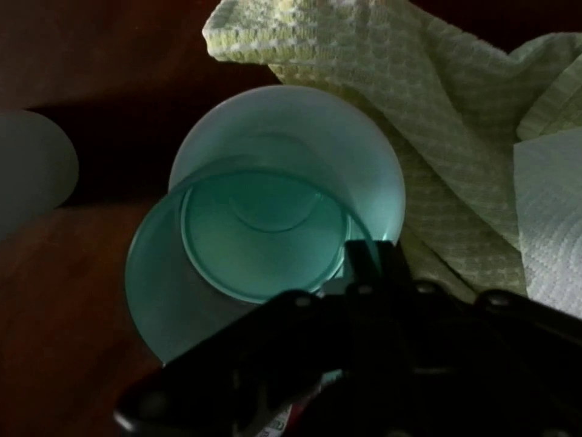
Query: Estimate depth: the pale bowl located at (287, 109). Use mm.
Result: approx. 246 millimetres
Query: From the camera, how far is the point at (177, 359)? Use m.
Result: approx. 0.098 metres
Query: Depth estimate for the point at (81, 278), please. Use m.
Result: approx. 0.343 metres
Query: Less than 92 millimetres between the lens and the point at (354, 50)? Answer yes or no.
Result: no
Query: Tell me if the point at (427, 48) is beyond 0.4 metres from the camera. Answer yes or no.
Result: no
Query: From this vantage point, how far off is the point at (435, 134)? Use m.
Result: approx. 0.242 metres
